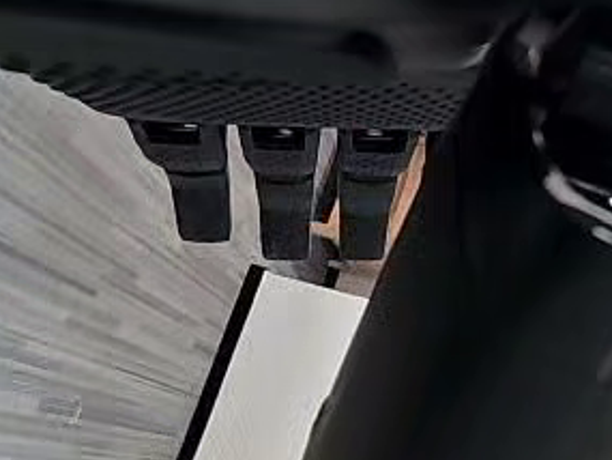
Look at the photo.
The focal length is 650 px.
Looking through the camera, pixel (x=80, y=20) is about 6 cm away.
A string stretched from pixel (x=93, y=405) to pixel (x=409, y=252) would measure 132 cm.
In this photo, of pixel (x=409, y=252) and pixel (x=112, y=334), the one closer to the camera is pixel (x=409, y=252).
Comparing pixel (x=576, y=97) and pixel (x=149, y=385), the smaller distance from the camera belongs to pixel (x=576, y=97).
The estimated depth of pixel (x=93, y=405) from the camera is 127 cm.
The photo places pixel (x=46, y=400) at a depth of 115 cm.
